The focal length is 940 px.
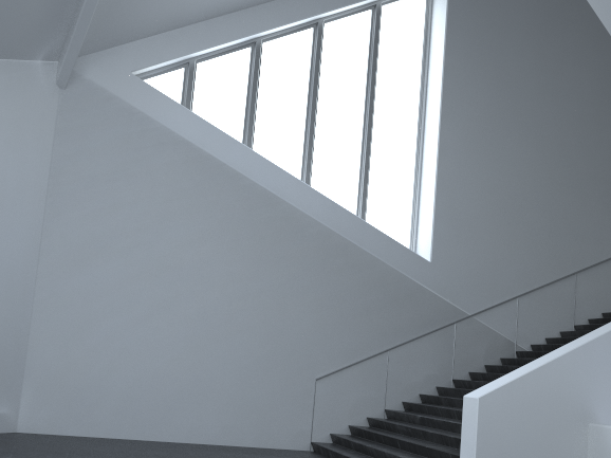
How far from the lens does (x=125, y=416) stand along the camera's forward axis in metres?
15.1

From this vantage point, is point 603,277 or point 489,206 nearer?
point 489,206

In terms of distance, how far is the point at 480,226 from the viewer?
62.6 ft

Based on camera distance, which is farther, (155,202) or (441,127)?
(441,127)

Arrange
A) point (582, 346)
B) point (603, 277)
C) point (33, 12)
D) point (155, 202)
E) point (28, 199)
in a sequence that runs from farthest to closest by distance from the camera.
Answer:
point (603, 277) → point (155, 202) → point (28, 199) → point (33, 12) → point (582, 346)

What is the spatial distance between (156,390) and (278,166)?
457cm

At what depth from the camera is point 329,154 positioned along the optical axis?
18251mm

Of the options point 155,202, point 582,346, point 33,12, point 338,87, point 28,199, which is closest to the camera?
point 582,346

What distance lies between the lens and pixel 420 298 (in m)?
18.2

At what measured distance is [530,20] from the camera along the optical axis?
798 inches

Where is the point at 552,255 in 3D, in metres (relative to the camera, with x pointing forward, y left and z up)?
(19.95, -5.07, -0.55)

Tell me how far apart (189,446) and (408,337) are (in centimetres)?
506

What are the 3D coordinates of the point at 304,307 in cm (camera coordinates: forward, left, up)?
(1697, 2, -141)

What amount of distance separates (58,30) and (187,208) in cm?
371

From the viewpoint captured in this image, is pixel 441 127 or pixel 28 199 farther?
pixel 441 127

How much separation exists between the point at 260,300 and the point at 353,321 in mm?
1946

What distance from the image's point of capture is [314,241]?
56.4 ft

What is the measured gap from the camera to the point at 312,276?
56.1 feet

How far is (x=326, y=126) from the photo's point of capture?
18.3m

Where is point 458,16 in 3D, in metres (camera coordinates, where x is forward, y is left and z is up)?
(19.34, -3.07, 4.30)

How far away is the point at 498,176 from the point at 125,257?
8130 mm

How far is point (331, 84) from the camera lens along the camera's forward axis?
1843 cm

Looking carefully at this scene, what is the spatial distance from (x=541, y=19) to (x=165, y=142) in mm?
9131
